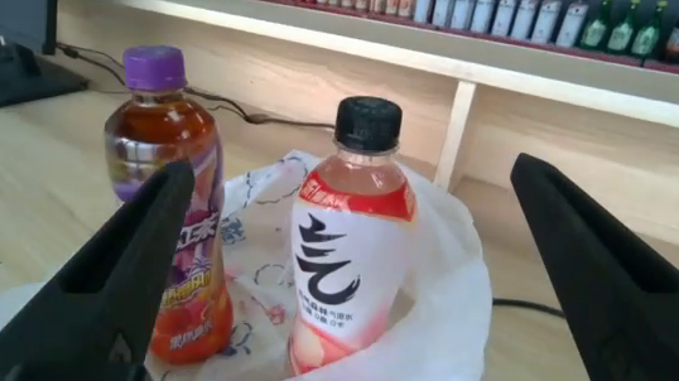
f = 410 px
Operator: Give the 3D distance separating pixel column 110, row 236 and pixel column 447, row 260.
Robot: ~23.2 cm
Operator: Distance from pixel column 131, row 133 to pixel column 605, row 328?
Robot: Just about 21.1 cm.
Operator: How much more remote from the camera is pixel column 110, row 236 than pixel column 48, row 365?
Robot: Estimated 2.7 cm.
Operator: I'd like to know which is nearer the camera: pixel column 447, row 260 or pixel column 343, row 374.
Robot: Pixel column 343, row 374 is nearer.
Operator: Work out which of pixel column 104, row 251 and pixel column 131, row 133 is closer to the camera.
Robot: Pixel column 104, row 251 is nearer.
Operator: Work out how far pixel column 605, row 328 is from the camera's viewpoint.
Robot: 8.4 cm from the camera.
Operator: How distant is pixel column 48, row 365 from pixel column 104, row 251?
Robot: ~2.9 cm
